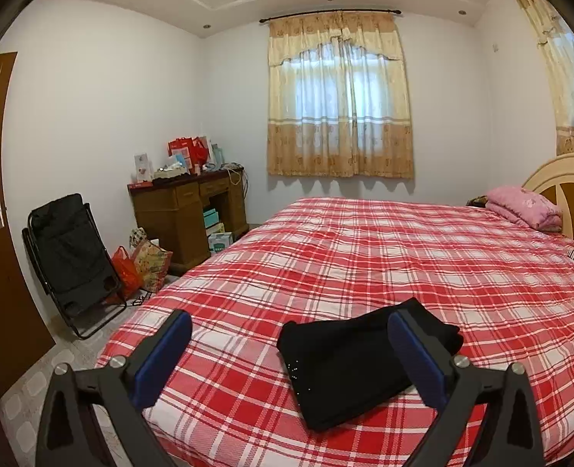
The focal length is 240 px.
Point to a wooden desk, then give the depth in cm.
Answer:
(188, 208), 167.5 cm

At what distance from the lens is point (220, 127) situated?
2.421 meters

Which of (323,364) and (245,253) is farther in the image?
(245,253)

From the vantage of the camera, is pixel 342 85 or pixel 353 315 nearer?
pixel 353 315

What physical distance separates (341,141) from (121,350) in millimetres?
2202

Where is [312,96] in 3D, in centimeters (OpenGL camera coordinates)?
(24.8, 134.2, -202.7)

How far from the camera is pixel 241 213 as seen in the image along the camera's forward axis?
8.161 feet

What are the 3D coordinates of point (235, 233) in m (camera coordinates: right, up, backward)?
(-0.523, 0.002, -2.382)

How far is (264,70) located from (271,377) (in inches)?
105.42

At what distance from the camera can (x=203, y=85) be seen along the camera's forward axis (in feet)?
7.595

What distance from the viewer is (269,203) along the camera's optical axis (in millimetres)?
2520

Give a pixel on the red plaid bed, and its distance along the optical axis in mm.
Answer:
(373,258), 634 mm

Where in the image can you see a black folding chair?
(72, 258)

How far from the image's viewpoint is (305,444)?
0.597 ft

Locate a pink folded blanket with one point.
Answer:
(523,208)

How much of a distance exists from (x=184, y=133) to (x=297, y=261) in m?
2.225

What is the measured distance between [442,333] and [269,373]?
26.5cm

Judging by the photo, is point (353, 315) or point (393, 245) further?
point (393, 245)

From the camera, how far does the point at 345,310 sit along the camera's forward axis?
424 mm

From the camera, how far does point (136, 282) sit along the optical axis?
1.436 meters

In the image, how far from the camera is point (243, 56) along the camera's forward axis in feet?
6.883
